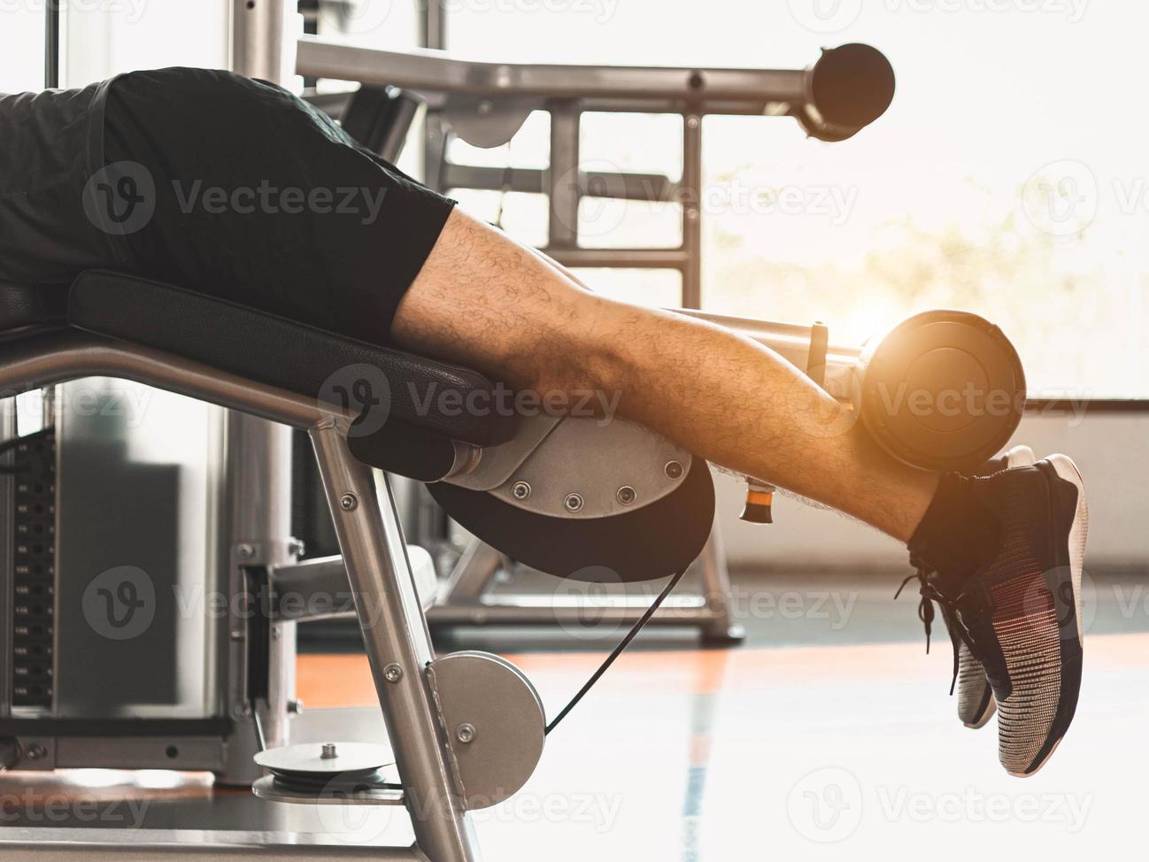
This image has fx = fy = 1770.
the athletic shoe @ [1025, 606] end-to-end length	29.0 centimetres
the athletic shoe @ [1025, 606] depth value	163.5 centimetres
